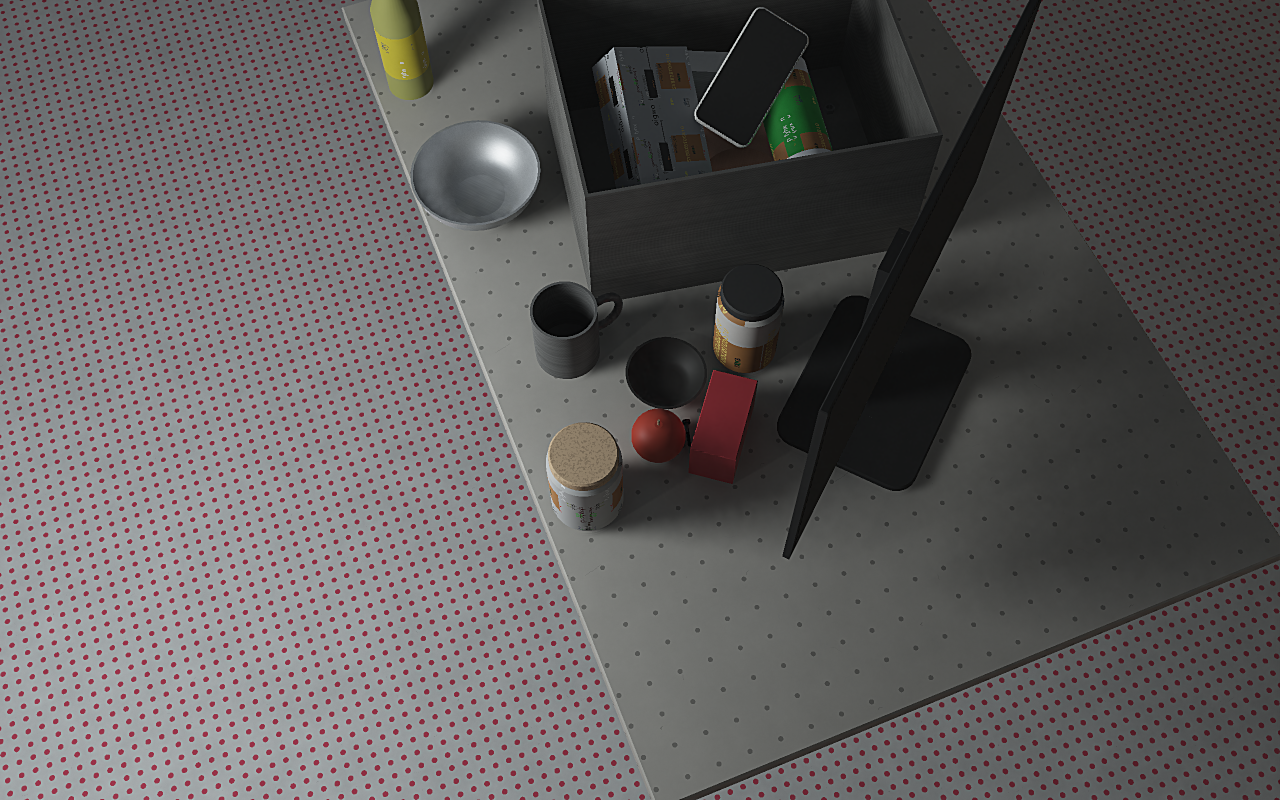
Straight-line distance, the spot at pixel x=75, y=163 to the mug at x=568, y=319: 1.51 m.
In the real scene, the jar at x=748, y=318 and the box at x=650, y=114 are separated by 0.26 m, point to point.
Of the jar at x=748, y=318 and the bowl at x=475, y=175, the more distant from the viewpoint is the bowl.
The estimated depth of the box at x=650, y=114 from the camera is 1.53 m.
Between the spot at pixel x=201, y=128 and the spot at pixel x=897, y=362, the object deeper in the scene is the spot at pixel x=201, y=128.
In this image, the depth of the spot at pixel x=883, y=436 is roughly 1.55 m.
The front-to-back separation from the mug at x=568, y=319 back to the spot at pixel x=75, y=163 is 1.05 m.
